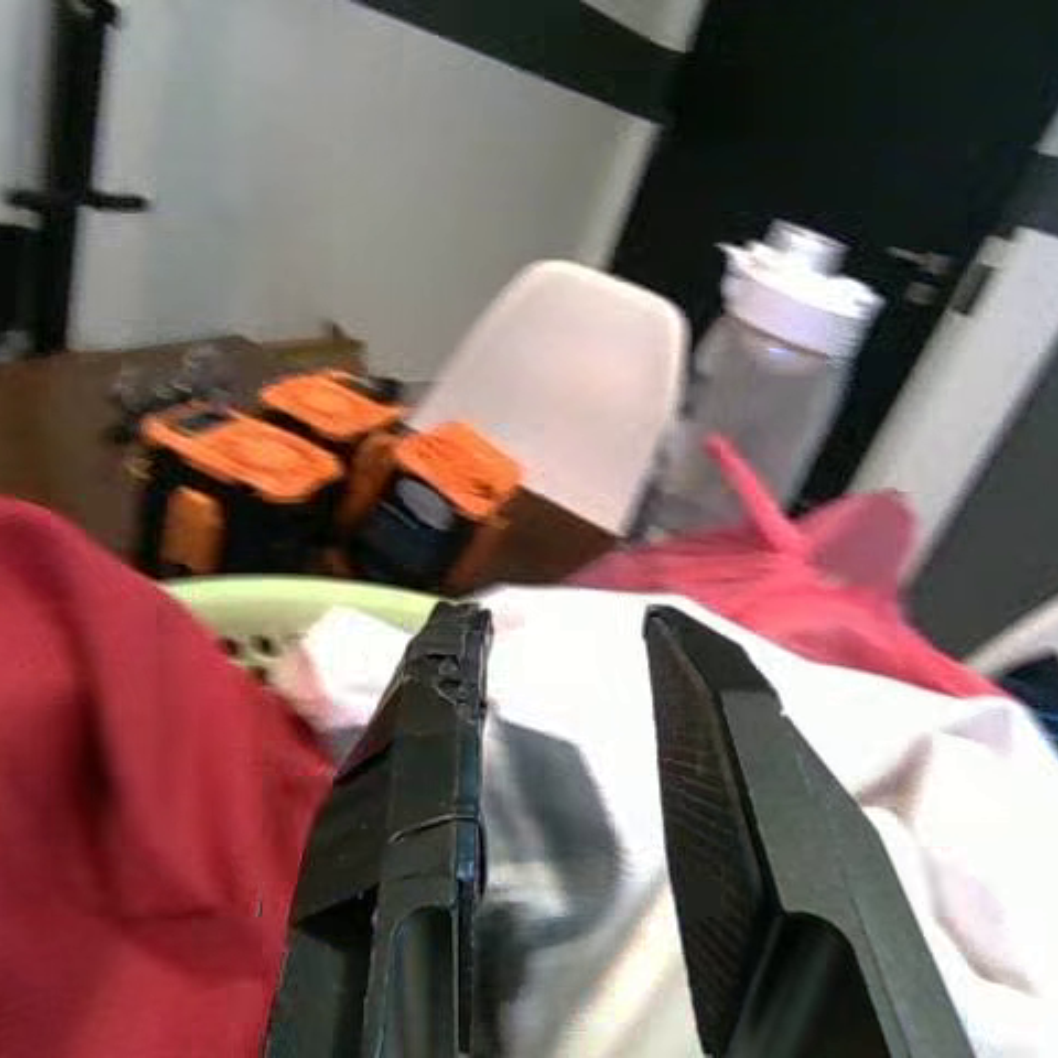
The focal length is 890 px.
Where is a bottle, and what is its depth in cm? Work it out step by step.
Position in the image: (770, 373)
Opposite edges: (691, 372), (834, 415)
Span in the image = √((834 − 691)² + (415 − 372)²) = 149 px
True span ≈ 7.4 cm
Depth = focal length × true span ÷ span in the image = 890 × 7.4 ÷ 149 = 44.2 cm
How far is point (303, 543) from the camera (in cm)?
38.8
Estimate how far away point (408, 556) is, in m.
0.433
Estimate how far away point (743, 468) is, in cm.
42.7
